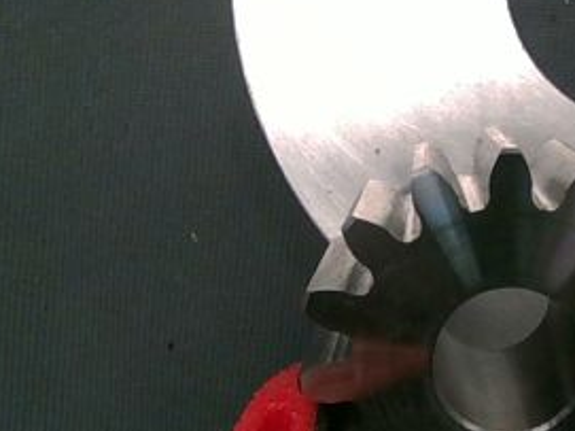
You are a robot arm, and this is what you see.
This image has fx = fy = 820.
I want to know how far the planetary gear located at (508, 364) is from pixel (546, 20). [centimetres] 6.6
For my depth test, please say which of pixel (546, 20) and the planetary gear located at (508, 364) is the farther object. pixel (546, 20)
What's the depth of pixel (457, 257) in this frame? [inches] 3.0
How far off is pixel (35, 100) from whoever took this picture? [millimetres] 153
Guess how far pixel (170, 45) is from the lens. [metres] 0.145
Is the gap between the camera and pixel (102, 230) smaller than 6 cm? no
